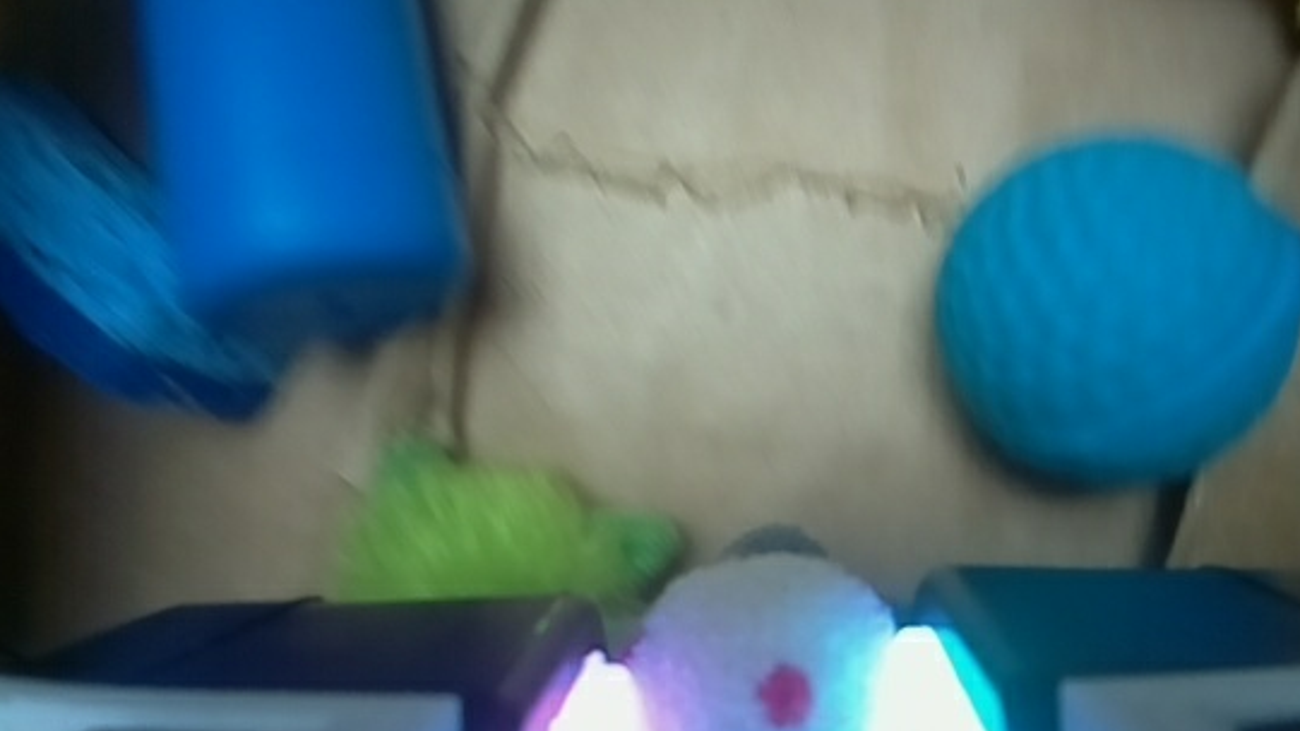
1. narrower than 2 cm, the blue knitted ball?
A: No
B: Yes
A
2. what depth is the blue knitted ball at
A: 1.7 cm
B: 3.7 cm
C: 7.8 cm
C
